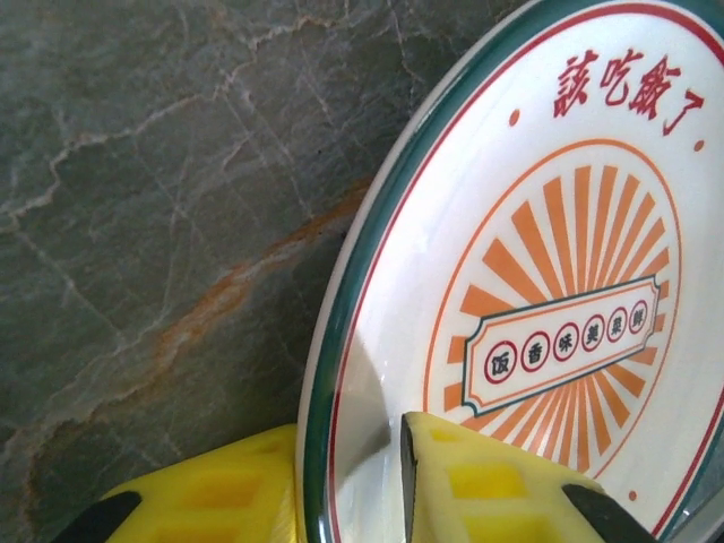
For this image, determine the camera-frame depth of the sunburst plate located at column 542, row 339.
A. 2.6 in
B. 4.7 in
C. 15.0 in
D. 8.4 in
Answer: B
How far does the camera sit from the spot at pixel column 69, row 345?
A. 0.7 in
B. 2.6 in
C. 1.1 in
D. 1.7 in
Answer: B
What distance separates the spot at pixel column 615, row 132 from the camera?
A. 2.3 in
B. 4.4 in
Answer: B
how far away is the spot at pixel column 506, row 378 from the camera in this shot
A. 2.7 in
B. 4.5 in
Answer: B
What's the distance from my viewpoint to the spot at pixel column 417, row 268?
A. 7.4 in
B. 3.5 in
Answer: B
